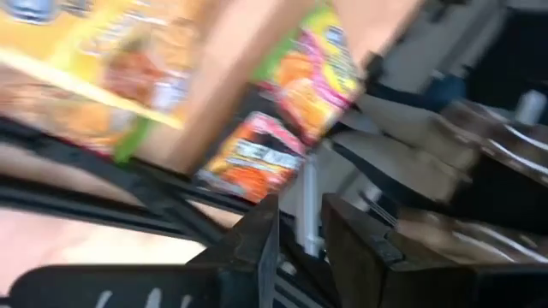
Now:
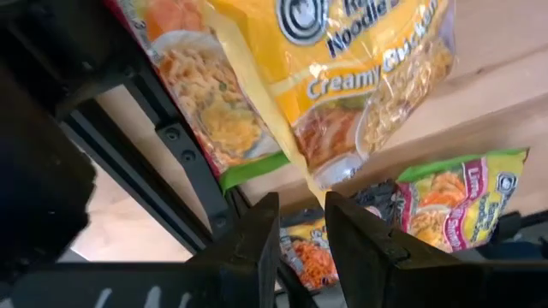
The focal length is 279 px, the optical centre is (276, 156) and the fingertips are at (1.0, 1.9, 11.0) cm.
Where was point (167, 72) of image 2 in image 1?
out of view
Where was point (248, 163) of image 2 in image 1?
[123, 135]
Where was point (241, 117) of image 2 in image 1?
[80, 103]
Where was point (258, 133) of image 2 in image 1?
[102, 108]
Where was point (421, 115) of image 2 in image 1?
[234, 17]
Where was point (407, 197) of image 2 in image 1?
[271, 89]
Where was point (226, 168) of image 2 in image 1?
[111, 148]
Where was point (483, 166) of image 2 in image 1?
[308, 33]
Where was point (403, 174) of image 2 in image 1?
[255, 73]
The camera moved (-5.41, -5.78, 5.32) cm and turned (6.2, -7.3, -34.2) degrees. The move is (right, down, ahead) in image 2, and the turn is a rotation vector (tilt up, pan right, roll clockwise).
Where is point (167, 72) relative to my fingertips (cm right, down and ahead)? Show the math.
Same point in image 1: out of view, so can't triangulate
Depth by eye ≈ 14.2 cm
Right of the camera = (x - centre x) × depth / focal length = (167 - 276) × 14.2 / 279 = -5.5 cm
Down from the camera = (y - centre y) × depth / focal length = (72 - 156) × 14.2 / 279 = -4.3 cm
Offset = (right, down, depth) - fingertips = (-5.5, -4.3, 14.2) - (1.0, 1.9, 11.0) = (-6.5, -6.2, 3.2) cm
Between the fingers? no
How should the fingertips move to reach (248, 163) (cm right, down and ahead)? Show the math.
Same point in image 1: (123, 135)
Lens distortion: small
Corrected for the turn = (123, 135) rotated by (-6.2, 7.3, 34.2) degrees = (193, 97)
Shift in y = 97 - 163 = -66 px
Pixels from centre = 97 - 156 = -59 px
Depth = (focal length × move down - pixels from centre × move ahead) / shift = (279 × (-5.78) - (-59) × 5.32) / (-66) = (-1612.62 - (-313.88)) / (-66) = -1298.74 / (-66) = 19.7 cm
Right of the camera = (x - centre x) × depth / focal length = (248 - 276) × 19.7 / 279 = -2.0 cm
Down from the camera = (y - centre y) × depth / focal length = (163 - 156) × 19.7 / 279 = 0.5 cm
Offset = (right, down, depth) - fingertips = (-2.0, 0.5, 19.7) - (1.0, 1.9, 11.0) = (-3.0, -1.4, 8.7) cm
Between the fingers? no
